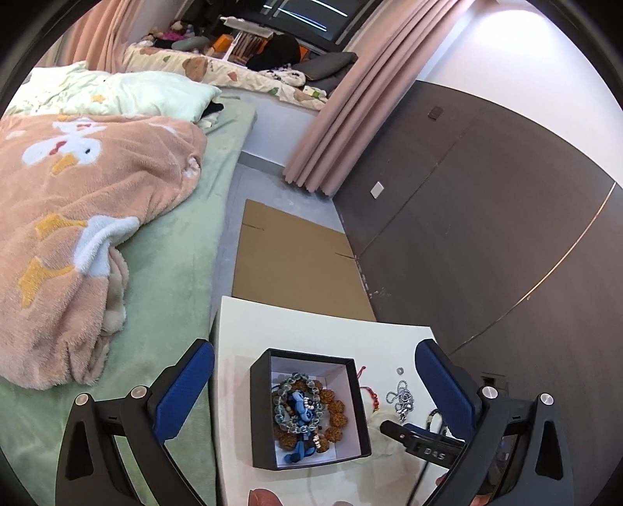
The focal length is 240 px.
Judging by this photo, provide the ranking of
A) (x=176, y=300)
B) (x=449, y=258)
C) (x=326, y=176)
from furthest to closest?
1. (x=326, y=176)
2. (x=449, y=258)
3. (x=176, y=300)

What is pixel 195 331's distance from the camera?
24.8cm

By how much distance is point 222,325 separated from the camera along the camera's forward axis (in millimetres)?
268

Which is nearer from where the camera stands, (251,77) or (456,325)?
(456,325)

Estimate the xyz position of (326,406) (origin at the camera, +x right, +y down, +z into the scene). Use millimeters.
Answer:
(15, 156, 245)

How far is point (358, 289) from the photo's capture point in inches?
49.05

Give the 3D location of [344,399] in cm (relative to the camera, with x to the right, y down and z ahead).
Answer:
(3.5, 14.6, 24.3)

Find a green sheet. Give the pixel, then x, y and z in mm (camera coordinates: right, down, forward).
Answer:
(175,273), at (-182, 3, 280)

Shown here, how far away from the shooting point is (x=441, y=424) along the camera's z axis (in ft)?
1.035

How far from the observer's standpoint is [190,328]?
247 millimetres

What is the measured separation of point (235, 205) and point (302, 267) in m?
0.498

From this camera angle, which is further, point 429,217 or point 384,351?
point 429,217

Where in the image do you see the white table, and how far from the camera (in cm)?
[312,327], 34.0 cm

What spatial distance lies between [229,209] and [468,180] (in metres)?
1.151

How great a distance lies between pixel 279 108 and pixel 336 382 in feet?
5.312

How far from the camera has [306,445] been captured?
0.190m

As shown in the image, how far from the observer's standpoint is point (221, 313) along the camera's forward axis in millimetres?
279

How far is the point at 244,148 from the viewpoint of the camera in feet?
4.881

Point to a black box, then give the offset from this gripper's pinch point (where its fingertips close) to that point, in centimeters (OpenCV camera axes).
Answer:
(308, 409), offset (-0.5, 10.9, 8.9)

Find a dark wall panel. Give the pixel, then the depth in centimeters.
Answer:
(487,234), 71.5 centimeters

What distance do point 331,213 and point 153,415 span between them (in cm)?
172.2

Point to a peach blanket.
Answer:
(78, 218)
